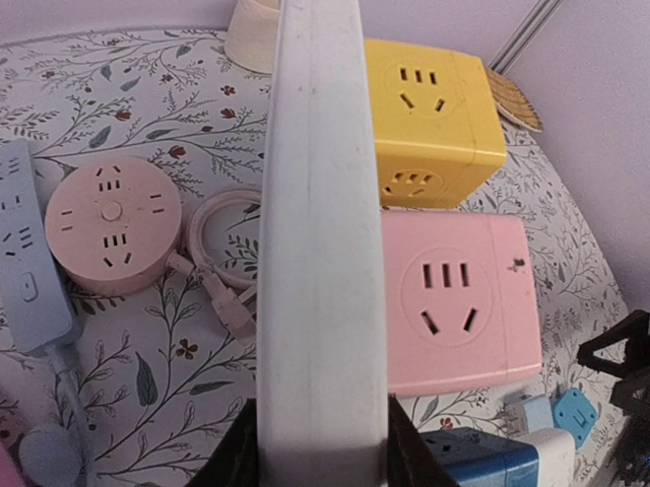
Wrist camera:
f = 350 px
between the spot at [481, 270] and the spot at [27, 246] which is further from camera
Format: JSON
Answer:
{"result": "spot at [27, 246]"}
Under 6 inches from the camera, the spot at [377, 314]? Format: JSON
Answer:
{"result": true}
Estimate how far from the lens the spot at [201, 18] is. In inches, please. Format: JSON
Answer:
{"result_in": 15.9}
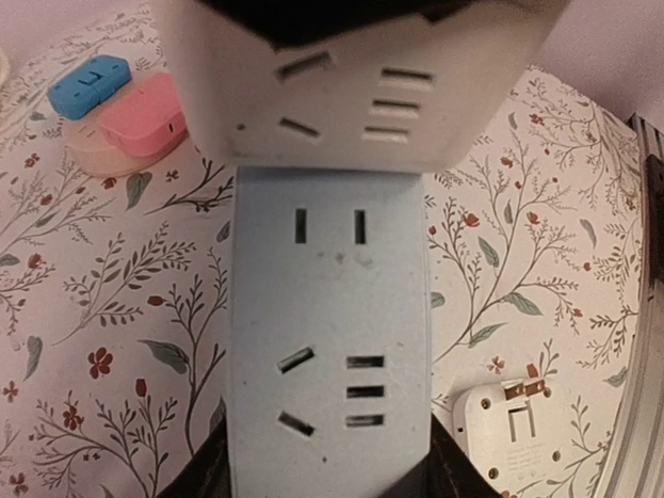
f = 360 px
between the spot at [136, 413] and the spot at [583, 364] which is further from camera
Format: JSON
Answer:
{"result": "spot at [583, 364]"}
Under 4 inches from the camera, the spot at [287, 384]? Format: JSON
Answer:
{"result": true}
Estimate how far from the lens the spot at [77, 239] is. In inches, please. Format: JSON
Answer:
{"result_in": 7.8}
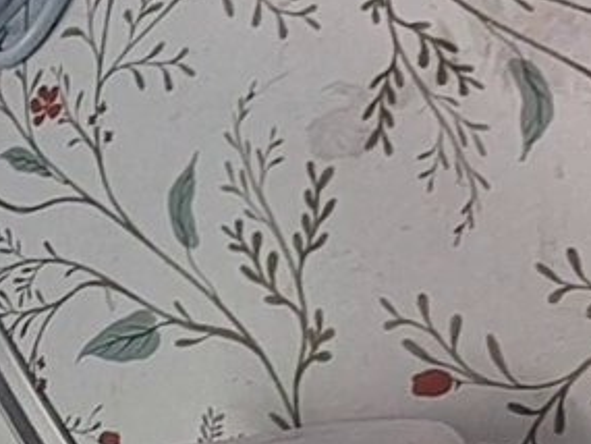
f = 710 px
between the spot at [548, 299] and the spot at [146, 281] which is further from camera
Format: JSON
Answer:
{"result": "spot at [146, 281]"}
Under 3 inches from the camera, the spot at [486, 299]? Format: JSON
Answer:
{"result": false}
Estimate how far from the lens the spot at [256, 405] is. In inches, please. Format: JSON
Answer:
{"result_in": 7.5}
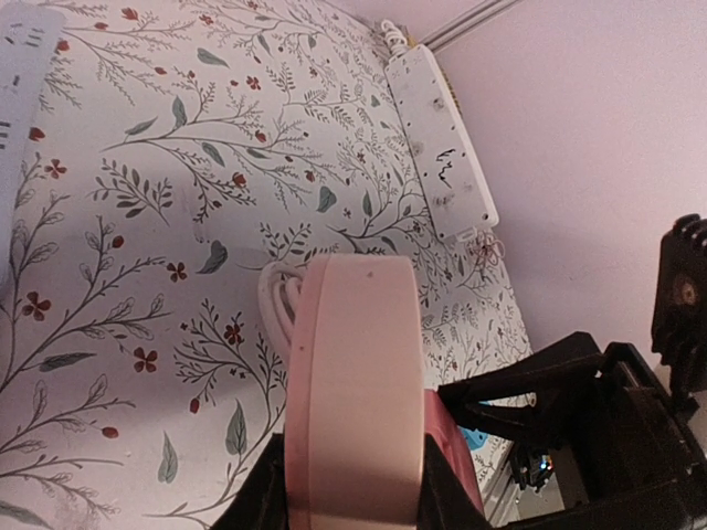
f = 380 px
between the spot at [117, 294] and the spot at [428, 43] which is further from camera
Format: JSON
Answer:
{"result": "spot at [428, 43]"}
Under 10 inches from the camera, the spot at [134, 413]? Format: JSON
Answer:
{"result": true}
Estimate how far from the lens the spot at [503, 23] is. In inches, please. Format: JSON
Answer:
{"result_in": 25.3}
